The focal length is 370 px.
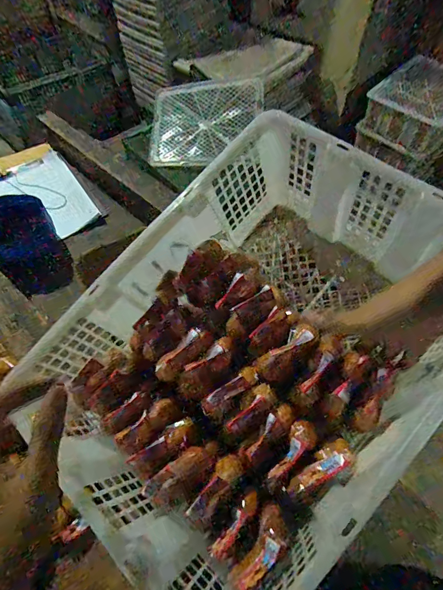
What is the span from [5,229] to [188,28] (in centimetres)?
128.3

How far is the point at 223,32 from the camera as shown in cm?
154.8

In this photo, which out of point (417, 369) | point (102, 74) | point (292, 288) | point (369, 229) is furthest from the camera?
point (102, 74)

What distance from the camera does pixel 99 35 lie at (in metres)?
1.69

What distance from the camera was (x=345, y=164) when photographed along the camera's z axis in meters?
0.43

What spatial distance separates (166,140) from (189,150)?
0.369ft

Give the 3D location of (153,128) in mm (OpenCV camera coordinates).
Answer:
(-289, -711, 1594)

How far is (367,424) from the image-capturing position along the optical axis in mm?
401

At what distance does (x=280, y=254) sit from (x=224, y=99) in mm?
1276

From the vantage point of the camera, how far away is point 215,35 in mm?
1564

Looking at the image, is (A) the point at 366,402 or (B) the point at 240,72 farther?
(B) the point at 240,72

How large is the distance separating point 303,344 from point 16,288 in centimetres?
66.7

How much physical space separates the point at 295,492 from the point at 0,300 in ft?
2.29

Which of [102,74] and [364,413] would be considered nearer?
[364,413]

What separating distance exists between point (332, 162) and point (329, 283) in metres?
0.17

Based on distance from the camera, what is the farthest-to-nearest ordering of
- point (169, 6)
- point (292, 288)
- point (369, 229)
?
point (169, 6)
point (292, 288)
point (369, 229)

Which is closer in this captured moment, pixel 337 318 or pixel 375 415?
pixel 375 415

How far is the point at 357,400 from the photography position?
40.6 cm

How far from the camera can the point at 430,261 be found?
0.45 meters

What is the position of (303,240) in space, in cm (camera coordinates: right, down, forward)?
(12.7, -8.4, 57.5)

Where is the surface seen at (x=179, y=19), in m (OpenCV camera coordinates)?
(-0.174, -1.150, 1.559)

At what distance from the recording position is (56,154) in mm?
1093

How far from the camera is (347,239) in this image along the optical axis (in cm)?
53.5
